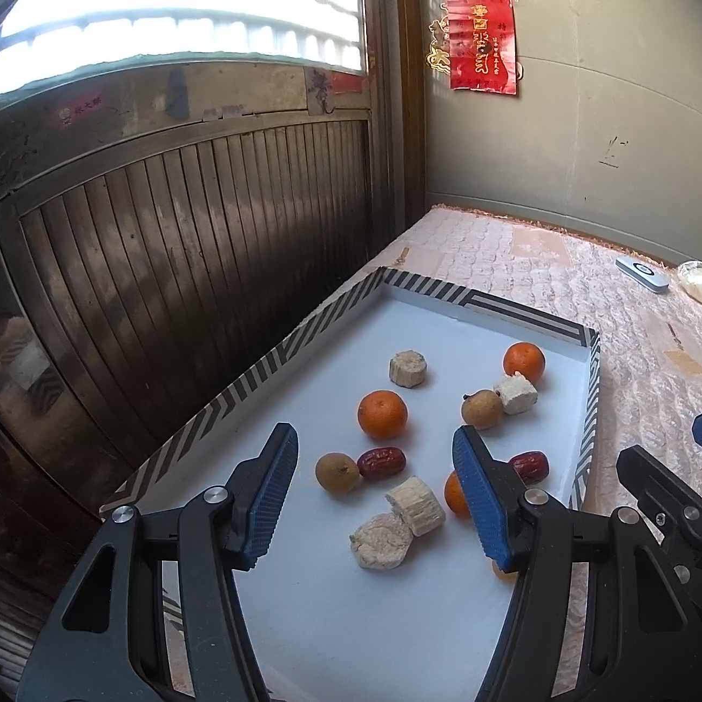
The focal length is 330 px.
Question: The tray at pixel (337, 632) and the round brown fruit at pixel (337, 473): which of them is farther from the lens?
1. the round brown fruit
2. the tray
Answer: 1

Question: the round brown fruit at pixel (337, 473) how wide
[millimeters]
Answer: 25 mm.

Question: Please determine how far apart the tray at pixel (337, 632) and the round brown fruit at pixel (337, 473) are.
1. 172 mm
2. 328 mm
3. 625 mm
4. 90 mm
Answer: 4

